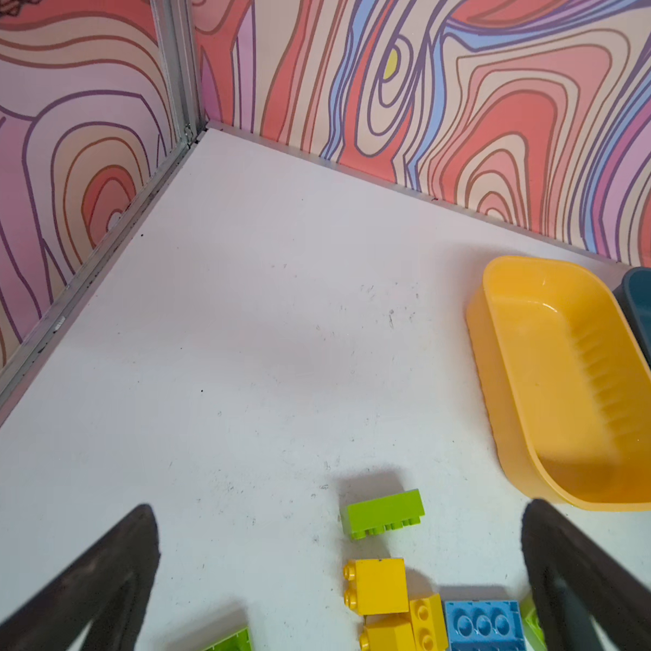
On which side, left or right, of the fingers is the green lego at (391, 511)? Right, I think.
Before grasping the blue lego at (485, 625), does the gripper need to go left? (Y/N) N
In the wrist cam, what up/down offset separates the end effector's pointing axis from the blue lego at (485, 625)? A rough figure will do. Should be 25 cm down.
Given the gripper's current pointing direction, how far ahead of the fingertips is the blue lego at (485, 625)? A rough figure will do. Estimated 10 cm.
What is the distance between the camera and the green lego at (391, 511)? A rough figure will do. Somewhere near 30 cm.
